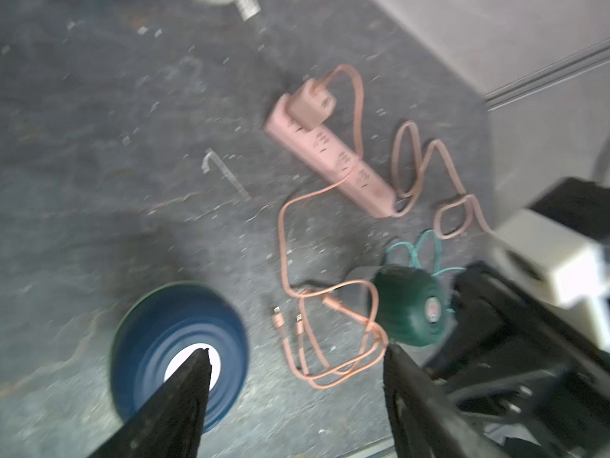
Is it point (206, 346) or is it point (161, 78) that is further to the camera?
point (161, 78)

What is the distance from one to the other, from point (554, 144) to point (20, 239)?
1.006 m

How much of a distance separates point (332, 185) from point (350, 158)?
0.044 metres

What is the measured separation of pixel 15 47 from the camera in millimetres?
196

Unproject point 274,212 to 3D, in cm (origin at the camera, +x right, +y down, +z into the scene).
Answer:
(-3.9, -2.0, 31.9)

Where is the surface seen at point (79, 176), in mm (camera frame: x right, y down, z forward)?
(-197, -43, 214)

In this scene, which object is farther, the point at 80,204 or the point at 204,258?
the point at 204,258

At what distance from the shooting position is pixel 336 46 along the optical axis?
406mm

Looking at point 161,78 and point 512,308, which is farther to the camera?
point 161,78

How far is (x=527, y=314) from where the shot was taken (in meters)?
0.151

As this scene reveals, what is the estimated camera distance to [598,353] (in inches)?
5.32

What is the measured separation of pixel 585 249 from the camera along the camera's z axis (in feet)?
0.353

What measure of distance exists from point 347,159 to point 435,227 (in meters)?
0.270

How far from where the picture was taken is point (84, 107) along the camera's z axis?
0.219 metres

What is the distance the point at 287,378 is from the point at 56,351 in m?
0.222

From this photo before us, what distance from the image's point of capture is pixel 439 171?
55.1cm

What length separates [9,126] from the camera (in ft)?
0.629

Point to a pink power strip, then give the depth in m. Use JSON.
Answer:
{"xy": [331, 158], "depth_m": 0.344}

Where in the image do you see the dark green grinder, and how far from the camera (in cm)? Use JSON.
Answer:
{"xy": [406, 305], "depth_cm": 28.9}

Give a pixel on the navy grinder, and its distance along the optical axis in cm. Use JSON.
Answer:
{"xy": [153, 329], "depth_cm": 14.5}

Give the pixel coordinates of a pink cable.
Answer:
(283,247)
